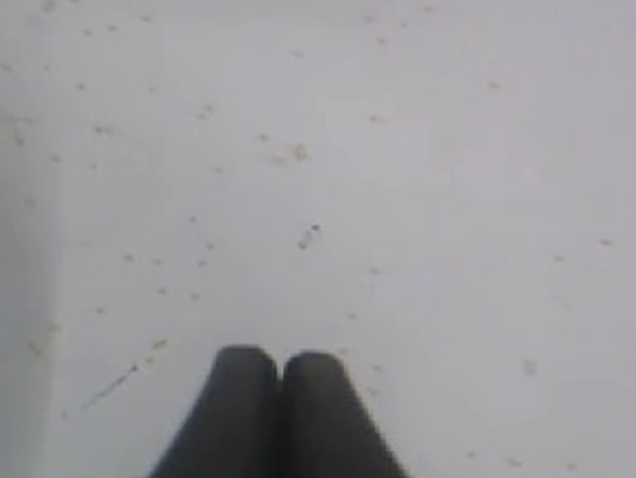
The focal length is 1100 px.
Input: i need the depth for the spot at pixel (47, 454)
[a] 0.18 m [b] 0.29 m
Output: b
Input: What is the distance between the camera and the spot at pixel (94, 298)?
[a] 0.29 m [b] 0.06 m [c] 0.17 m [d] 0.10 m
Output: a
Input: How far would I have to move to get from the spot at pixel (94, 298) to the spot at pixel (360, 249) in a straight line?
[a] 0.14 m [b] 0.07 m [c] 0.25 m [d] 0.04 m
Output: b
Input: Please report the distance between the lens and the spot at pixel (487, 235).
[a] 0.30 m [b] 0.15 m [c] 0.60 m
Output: a
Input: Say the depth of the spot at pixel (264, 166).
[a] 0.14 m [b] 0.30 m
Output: b
